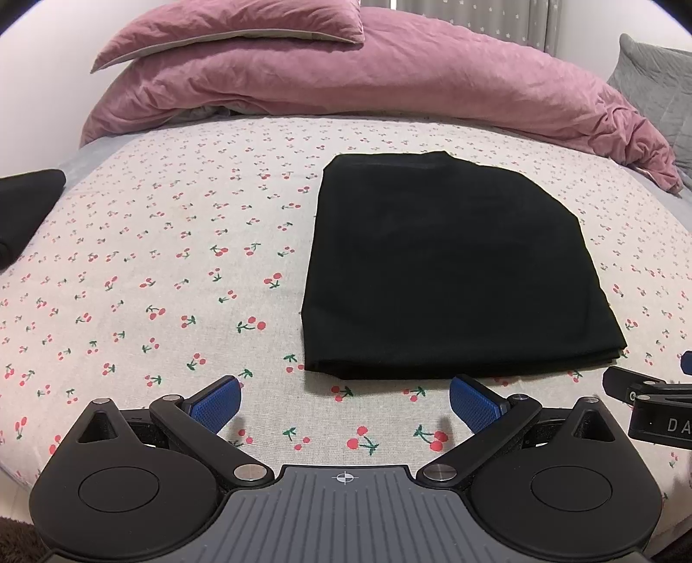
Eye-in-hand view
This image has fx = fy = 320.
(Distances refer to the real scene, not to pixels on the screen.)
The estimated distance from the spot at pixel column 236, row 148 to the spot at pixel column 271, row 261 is 11.7 in.
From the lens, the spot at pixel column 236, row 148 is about 16.9 in away.
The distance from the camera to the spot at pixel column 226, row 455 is 2.6 in.
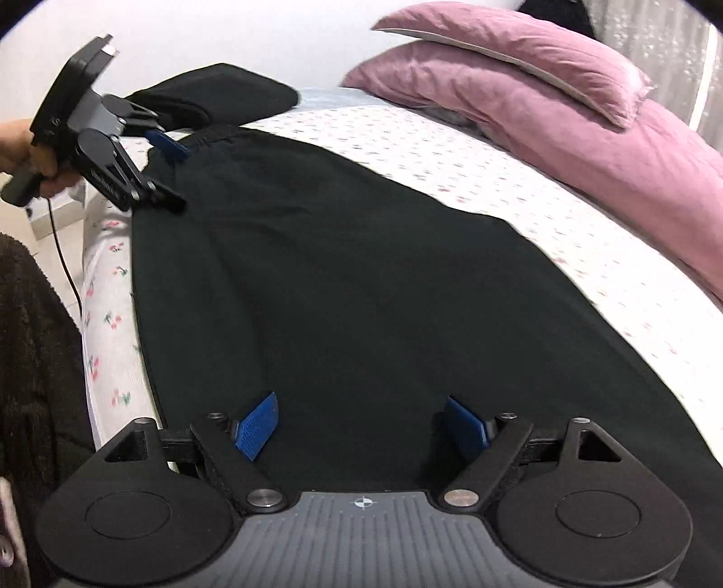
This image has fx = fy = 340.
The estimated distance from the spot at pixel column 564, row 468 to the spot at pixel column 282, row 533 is 2.4 in.
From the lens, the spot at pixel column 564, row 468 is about 2.4 in away.
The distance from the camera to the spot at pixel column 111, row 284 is 7.3 in.
